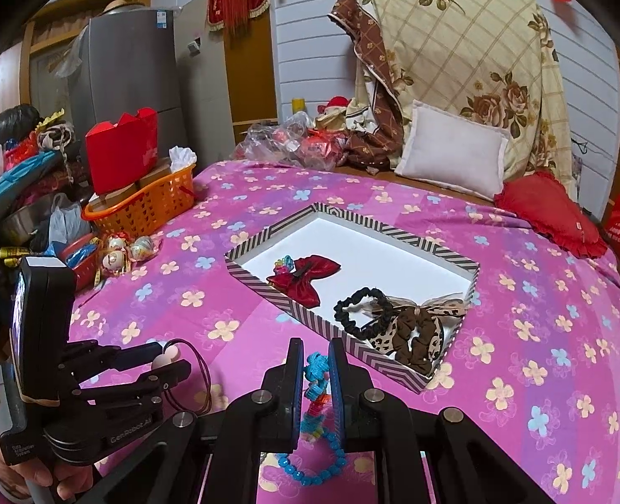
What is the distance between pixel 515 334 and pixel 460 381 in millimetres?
129

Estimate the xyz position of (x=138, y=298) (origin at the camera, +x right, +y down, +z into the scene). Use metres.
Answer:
(-0.291, 0.071, 0.361)

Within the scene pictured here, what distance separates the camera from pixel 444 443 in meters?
0.046

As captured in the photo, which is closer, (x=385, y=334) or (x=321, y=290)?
(x=385, y=334)

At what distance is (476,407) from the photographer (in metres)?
0.192

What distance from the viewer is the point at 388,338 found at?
270 mm

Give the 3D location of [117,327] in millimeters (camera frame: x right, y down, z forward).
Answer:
(-304, 109, 309)

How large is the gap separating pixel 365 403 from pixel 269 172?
33.25 inches

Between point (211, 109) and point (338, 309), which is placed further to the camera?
point (211, 109)

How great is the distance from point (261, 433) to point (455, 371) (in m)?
0.263

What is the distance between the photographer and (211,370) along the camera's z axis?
25.6cm

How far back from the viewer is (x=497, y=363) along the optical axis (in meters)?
0.230

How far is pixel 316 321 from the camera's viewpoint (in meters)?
0.275

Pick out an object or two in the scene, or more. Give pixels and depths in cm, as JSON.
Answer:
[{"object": "red paper bag", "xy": [122, 148], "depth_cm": 42.6}, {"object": "black scrunchie", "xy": [359, 312], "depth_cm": 31.7}, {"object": "leopard-print scrunchie", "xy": [412, 339], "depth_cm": 25.7}, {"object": "red velvet bow", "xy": [303, 276], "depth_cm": 35.3}, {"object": "small multicoloured clip", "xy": [284, 264], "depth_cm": 38.7}, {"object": "orange basket", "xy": [149, 211], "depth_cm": 53.0}]

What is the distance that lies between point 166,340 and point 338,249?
30.3cm

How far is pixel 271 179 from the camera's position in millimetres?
779

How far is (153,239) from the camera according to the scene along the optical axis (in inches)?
19.08

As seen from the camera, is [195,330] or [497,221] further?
[497,221]
